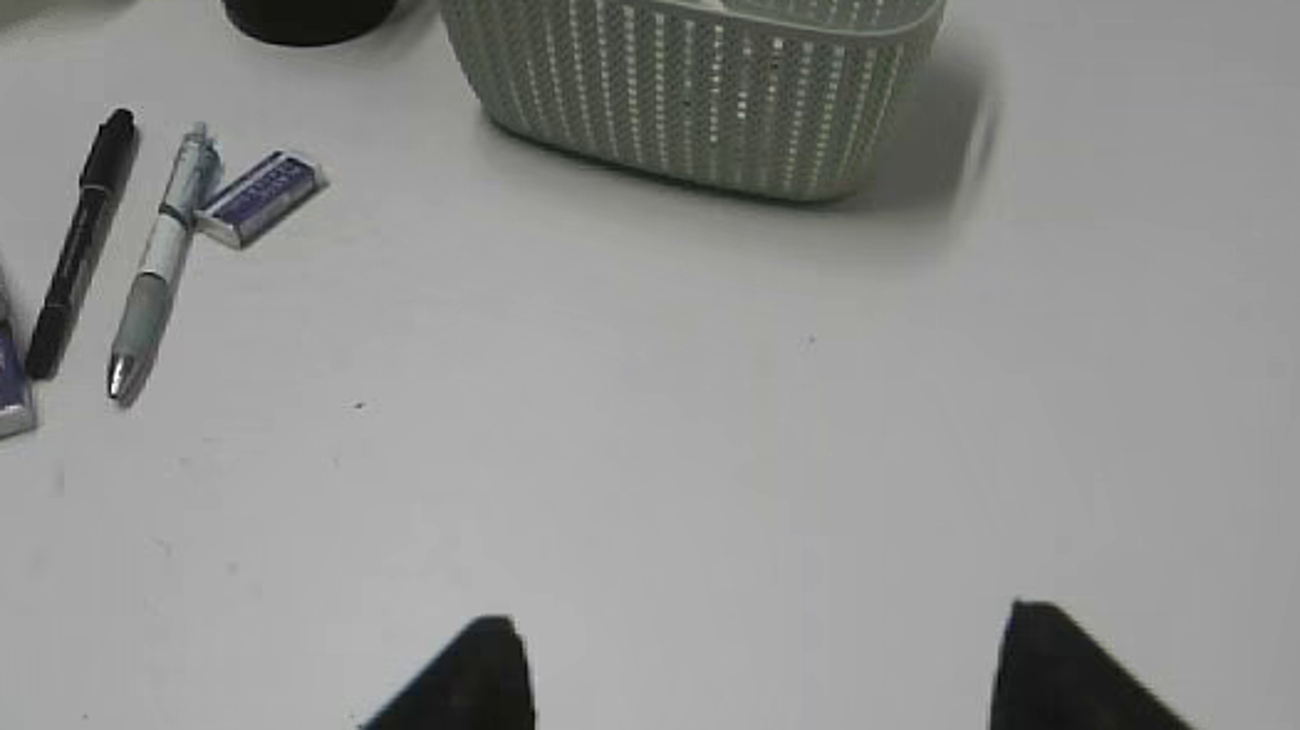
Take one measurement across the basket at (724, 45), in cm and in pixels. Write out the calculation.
True span ≈ 18.6 cm
Opposite edges: (456, 51), (927, 51)
Span in the image = 927 − 456 = 471 px
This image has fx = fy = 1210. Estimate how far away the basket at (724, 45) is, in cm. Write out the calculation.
Distance = focal length × true span / span in the image = 1210 × 18.6 / 471 = 47.8 cm
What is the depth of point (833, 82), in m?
0.447
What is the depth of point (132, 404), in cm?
41.6
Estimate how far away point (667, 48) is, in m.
0.445
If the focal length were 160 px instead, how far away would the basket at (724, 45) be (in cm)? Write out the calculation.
Distance = focal length × true span / span in the image = 160 × 18.6 / 471 = 6.3 cm
